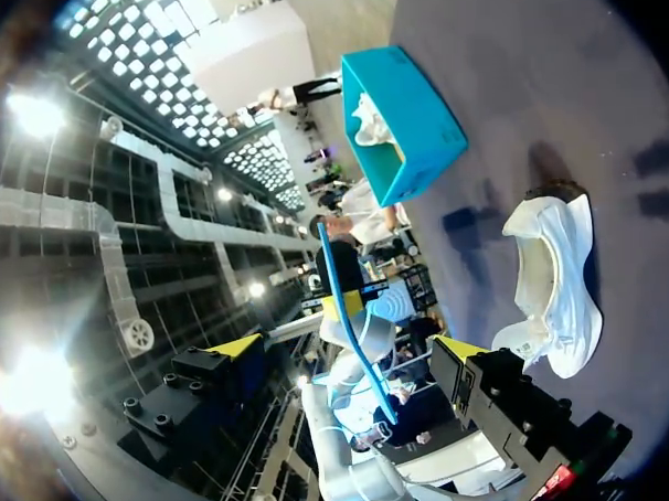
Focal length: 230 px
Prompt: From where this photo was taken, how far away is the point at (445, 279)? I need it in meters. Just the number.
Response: 0.771

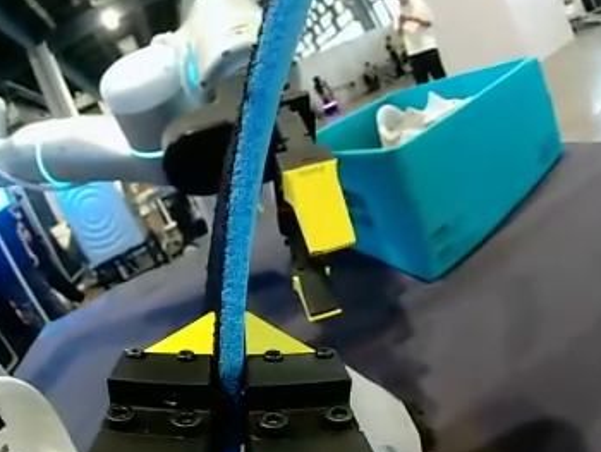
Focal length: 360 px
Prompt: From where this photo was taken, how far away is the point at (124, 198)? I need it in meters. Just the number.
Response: 3.064

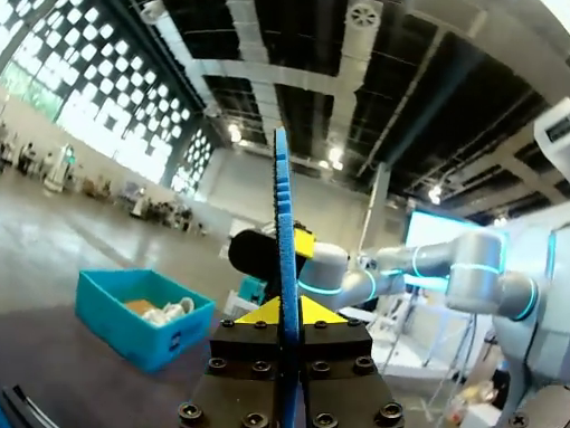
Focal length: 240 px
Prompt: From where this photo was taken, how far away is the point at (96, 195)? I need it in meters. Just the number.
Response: 5.046

